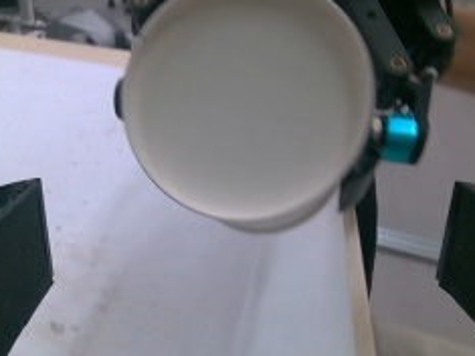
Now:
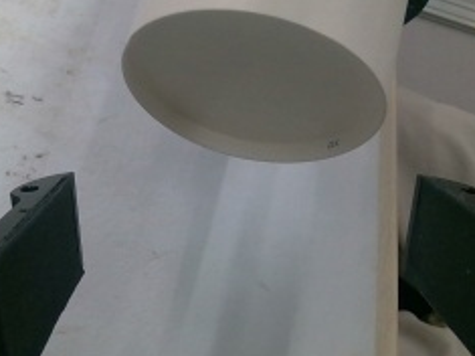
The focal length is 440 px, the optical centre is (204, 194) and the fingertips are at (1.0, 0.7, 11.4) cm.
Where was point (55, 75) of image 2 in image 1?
[90, 310]
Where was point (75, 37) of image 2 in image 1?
[109, 281]
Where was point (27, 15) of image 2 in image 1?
[74, 265]
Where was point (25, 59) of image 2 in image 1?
[68, 298]
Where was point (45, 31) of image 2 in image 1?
[86, 277]
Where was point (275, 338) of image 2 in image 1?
out of view
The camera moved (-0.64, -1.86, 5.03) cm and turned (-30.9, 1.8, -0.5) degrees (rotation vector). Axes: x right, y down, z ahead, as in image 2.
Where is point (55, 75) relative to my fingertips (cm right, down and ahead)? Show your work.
Match in image 1: (90, 310)
Lens distortion: small
With the camera's turn undone = (90, 310) rotated by (30.9, -1.8, 0.5) degrees = (74, 66)
Disparity in x = 74 - 55 = 19 px
Pixels from centre = 74 - 204 = -130 px
Depth = (focal length * move right - pixels from centre * move ahead) / disparity = (440 * (-0.64) - (-130) * 5.03) / 19 = (-281.6 - (-653.9)) / 19 = 372.3 / 19 = 19.6 cm
Right of the camera = (x - centre x) * depth / focal length = (55 - 204) * 19.6 / 440 = -6.6 cm
Down from the camera = (y - centre y) * depth / focal length = (75 - 194) * 19.6 / 440 = -5.3 cm
From the fingertips = (right, down, depth) - fingertips = (-6.6, -5.3, 19.6) - (1.0, 0.7, 11.4) = (-7.6, -6.0, 8.2) cm
Between the fingers? no
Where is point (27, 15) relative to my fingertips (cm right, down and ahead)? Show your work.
Match in image 1: (74, 265)
Lens distortion: small
With the camera's turn undone = (74, 265) rotated by (30.9, -1.8, 0.5) degrees = (50, 17)
Disparity in x = 50 - 27 = 23 px
Pixels from centre = 50 - 204 = -154 px
Depth = (focal length * move right - pixels from centre * move ahead) / disparity = (440 * (-0.64) - (-154) * 5.03) / 23 = (-281.6 - (-774.62)) / 23 = 493.02 / 23 = 21.4 cm
Right of the camera = (x - centre x) * depth / focal length = (27 - 204) * 21.4 / 440 = -8.6 cm
Down from the camera = (y - centre y) * depth / focal length = (15 - 194) * 21.4 / 440 = -8.7 cm
From the fingertips = (right, down, depth) - fingertips = (-8.6, -8.7, 21.4) - (1.0, 0.7, 11.4) = (-9.6, -9.4, 10.0) cm
Between the fingers? no
